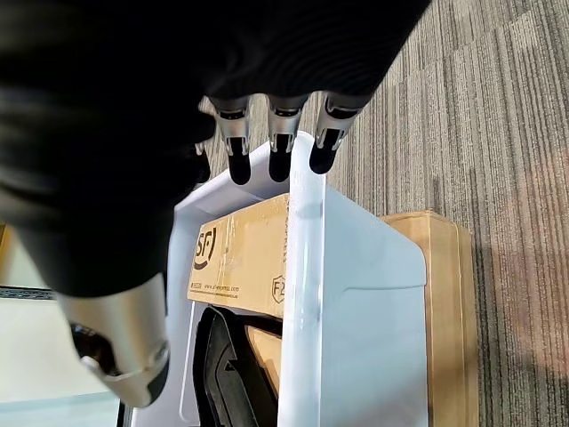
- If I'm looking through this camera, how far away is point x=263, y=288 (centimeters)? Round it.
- Roughly 23 cm from the viewpoint.
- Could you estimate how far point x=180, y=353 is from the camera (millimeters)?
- I'd say 439 mm.
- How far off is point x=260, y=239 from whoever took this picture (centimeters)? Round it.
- Roughly 25 cm from the viewpoint.
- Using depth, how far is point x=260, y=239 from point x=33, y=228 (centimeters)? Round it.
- roughly 20 cm
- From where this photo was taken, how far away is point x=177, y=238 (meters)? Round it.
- I'd estimate 0.45 m.
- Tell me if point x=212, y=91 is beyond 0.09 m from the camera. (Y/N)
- N.
